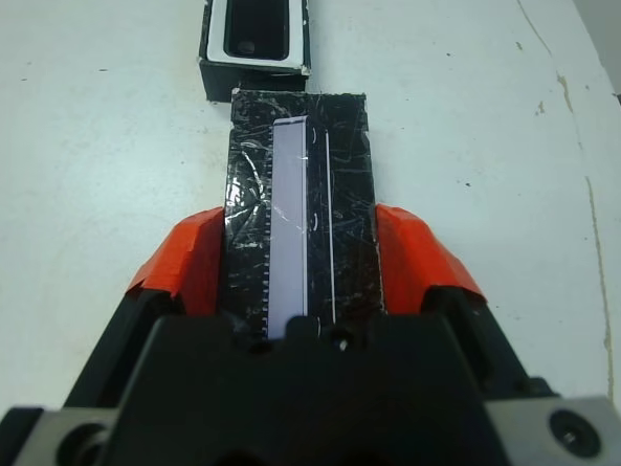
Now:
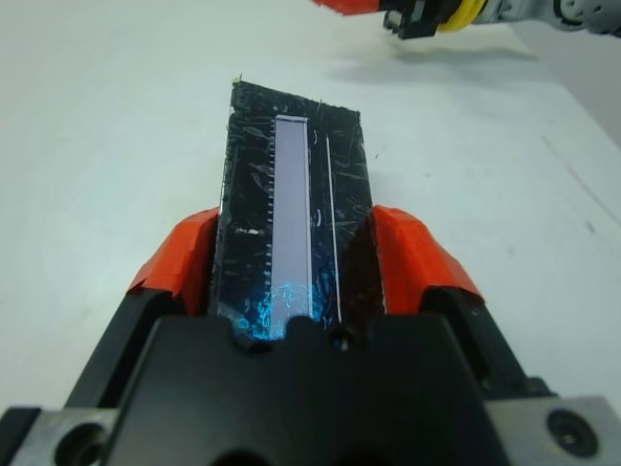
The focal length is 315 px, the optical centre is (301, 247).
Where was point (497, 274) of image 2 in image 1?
[429, 72]
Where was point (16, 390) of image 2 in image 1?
[54, 118]
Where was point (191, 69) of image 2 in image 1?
out of view
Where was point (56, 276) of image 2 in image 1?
[69, 47]
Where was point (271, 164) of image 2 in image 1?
moved
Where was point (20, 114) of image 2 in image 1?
out of view
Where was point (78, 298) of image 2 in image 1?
[90, 62]
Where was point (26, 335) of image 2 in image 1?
[54, 85]
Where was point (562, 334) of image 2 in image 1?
[467, 115]
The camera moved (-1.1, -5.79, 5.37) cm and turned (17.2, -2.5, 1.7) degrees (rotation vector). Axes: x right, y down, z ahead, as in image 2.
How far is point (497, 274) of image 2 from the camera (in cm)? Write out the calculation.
Match in image 1: (429, 72)
Lens distortion: small
Corrected for the turn = (429, 72) rotated by (-17.2, 2.5, -1.7) degrees = (427, 176)
Shift in y = 176 − 274 = -98 px
Pixels from centre = 176 − 247 = -71 px
Depth = (focal length × move down − pixels from centre × move ahead) / shift = (315 × (-5.79) − (-71) × 5.37) / (-98) = (-1823.85 − (-381.27)) / (-98) = -1442.58 / (-98) = 14.7 cm
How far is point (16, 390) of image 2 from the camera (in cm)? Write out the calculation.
Match in image 1: (54, 118)
Lens distortion: too large to triangulate
Depth by eye ≈ 10.3 cm
